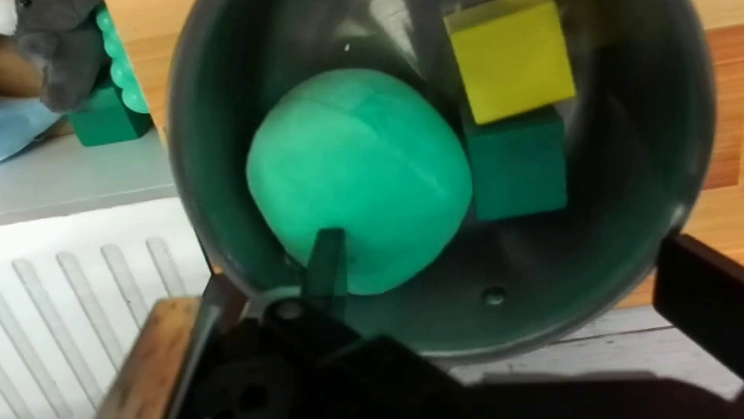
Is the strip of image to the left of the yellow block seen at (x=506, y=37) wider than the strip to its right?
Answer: Yes
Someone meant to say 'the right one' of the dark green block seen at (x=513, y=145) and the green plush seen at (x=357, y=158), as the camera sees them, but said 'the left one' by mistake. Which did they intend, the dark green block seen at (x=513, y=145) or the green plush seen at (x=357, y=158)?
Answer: The dark green block
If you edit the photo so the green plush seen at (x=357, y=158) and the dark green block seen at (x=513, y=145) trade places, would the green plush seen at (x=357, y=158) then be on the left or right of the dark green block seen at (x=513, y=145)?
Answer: Right
